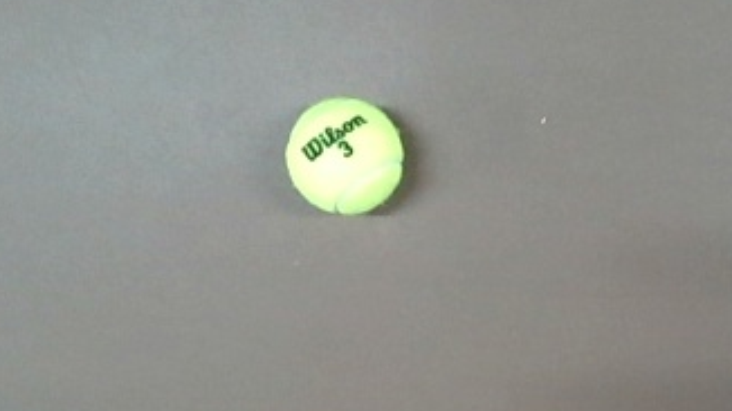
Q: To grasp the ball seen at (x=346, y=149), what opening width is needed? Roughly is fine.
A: 7 centimeters
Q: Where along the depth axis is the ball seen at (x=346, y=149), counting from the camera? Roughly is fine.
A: 50 centimeters
